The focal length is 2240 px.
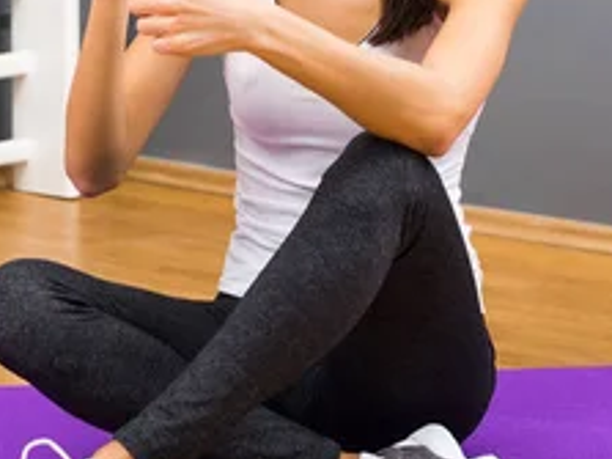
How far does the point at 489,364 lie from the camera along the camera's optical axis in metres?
2.14

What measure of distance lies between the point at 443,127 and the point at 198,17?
0.79ft

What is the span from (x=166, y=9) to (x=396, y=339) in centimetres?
41

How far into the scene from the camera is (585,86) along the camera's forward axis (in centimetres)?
342

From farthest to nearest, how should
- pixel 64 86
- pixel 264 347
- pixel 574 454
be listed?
pixel 64 86, pixel 574 454, pixel 264 347

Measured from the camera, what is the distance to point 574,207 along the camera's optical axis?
3.45 metres

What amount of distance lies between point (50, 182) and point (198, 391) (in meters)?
1.83

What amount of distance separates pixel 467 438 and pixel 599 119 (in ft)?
3.71

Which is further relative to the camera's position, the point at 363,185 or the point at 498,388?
the point at 498,388

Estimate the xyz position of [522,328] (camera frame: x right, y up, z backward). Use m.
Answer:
(0.28, -0.13, -2.94)

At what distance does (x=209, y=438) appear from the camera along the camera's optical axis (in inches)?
76.6

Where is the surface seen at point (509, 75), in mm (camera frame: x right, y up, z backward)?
(314, 238, -3488)

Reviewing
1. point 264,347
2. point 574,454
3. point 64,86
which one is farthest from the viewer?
point 64,86

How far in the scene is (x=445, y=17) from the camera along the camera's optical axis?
2114 mm

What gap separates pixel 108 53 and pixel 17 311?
254 millimetres

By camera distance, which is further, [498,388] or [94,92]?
[498,388]

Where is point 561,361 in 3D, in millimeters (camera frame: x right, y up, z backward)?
(313, -161, -2791)

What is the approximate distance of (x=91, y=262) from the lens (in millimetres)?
3249

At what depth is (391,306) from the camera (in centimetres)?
204

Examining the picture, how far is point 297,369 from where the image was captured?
1.95 m

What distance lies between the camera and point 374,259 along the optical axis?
1928 millimetres

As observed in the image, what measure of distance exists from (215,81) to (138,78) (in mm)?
1638

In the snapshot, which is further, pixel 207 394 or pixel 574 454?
pixel 574 454
